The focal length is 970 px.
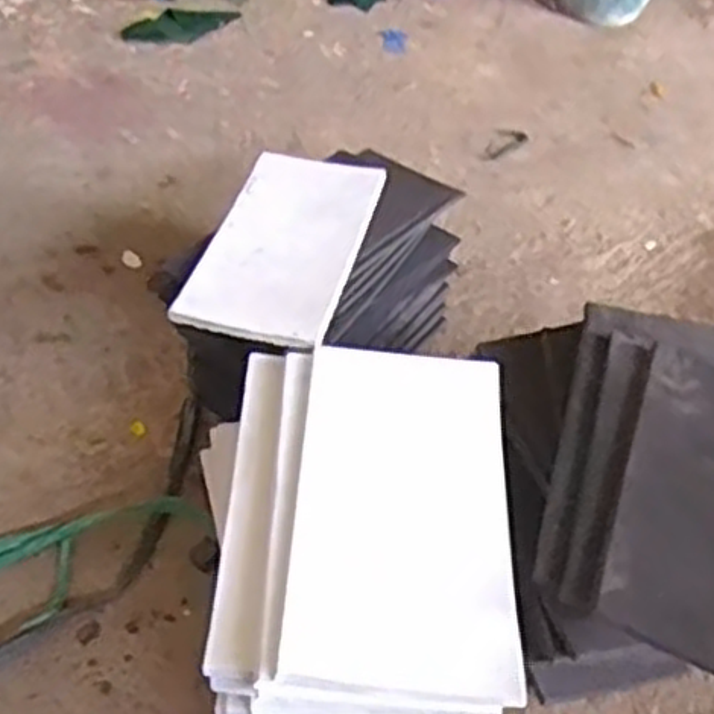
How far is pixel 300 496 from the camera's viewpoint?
28.80 inches

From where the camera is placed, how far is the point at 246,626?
0.67 metres

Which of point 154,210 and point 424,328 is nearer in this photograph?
point 424,328

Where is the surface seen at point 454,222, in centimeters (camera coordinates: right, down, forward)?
(12.8, -17.6, 127.0)

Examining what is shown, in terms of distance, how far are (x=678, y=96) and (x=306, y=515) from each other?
1091 millimetres

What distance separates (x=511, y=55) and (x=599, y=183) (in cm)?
32.0

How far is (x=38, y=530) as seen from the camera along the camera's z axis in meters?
0.90

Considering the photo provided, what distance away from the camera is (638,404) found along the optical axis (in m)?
0.80

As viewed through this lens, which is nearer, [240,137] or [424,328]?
[424,328]

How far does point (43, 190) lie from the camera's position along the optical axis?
1.20m

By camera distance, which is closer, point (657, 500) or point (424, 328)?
point (657, 500)

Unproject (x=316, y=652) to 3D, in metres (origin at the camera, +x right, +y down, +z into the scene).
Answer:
(-0.027, 0.194, 0.643)

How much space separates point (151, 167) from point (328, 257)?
447 mm

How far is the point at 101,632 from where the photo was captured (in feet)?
2.77

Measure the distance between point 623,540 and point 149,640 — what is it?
41.4 centimetres

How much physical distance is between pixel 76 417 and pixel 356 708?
0.48 m

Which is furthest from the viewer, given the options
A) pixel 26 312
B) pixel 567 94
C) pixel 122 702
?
pixel 567 94

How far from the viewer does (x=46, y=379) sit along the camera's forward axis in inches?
40.66

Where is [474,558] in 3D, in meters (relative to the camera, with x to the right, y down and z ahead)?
(0.084, 0.144, 0.706)

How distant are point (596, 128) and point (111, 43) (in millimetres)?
730

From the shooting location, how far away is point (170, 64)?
1412 mm

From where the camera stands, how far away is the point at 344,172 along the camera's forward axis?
100.6 centimetres

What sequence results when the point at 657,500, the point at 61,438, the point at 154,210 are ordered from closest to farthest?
the point at 657,500, the point at 61,438, the point at 154,210
